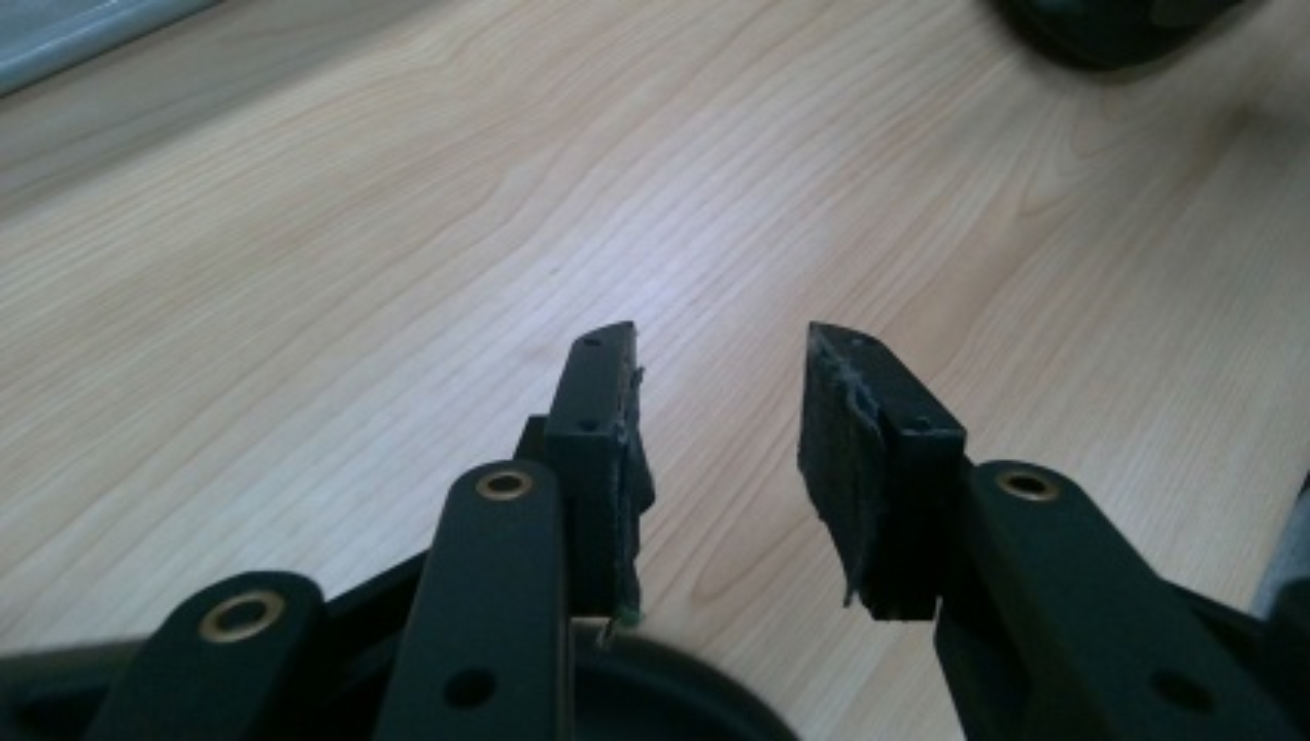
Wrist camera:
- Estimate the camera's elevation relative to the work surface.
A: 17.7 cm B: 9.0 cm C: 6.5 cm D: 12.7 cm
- A
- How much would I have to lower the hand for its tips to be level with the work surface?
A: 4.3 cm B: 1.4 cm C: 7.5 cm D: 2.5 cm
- C
